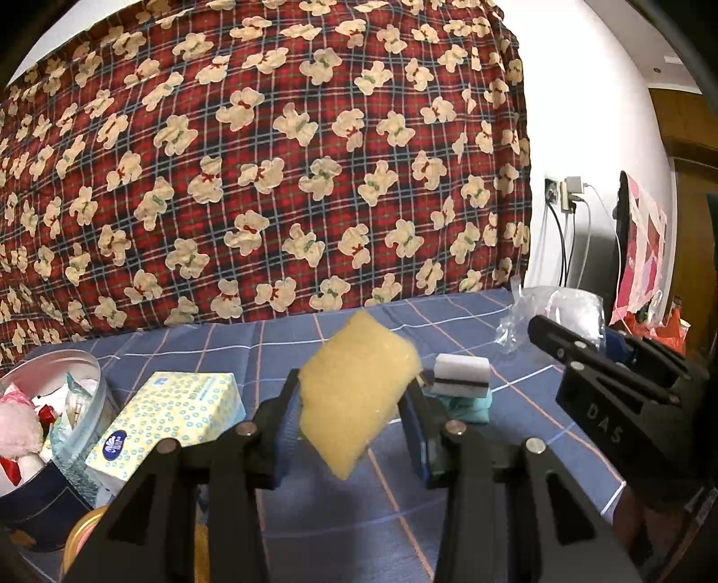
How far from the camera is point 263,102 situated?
1.071ft

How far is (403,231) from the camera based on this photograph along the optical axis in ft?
1.613

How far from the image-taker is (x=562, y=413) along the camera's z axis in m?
0.206

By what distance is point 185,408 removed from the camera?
16.6cm

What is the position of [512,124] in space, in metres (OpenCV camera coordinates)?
(0.361, -0.407, 0.432)

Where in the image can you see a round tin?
(85, 403)

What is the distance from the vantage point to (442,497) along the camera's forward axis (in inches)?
6.01

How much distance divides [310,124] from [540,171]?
613mm

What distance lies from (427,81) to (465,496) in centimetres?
61.8

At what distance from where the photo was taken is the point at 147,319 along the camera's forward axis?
0.400 m

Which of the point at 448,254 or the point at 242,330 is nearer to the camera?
the point at 242,330

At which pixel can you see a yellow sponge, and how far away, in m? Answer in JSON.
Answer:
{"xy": [357, 390], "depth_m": 0.102}

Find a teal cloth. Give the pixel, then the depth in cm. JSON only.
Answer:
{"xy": [466, 406], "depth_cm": 22.8}

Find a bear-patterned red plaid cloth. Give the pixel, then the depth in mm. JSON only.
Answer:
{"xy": [268, 180], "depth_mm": 387}

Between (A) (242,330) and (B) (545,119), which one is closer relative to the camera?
(A) (242,330)

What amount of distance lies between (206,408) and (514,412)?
276 millimetres

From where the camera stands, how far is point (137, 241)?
34.1 cm

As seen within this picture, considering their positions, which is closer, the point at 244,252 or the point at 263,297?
the point at 244,252

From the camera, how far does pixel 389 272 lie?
0.515 metres

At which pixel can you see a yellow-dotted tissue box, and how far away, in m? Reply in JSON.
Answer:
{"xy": [170, 416], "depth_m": 0.155}

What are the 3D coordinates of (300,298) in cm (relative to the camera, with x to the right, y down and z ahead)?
(-9.1, -1.5, 48.7)

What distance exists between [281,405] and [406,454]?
0.153 metres

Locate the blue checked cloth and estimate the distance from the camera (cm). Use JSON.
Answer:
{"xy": [314, 507], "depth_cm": 15.0}
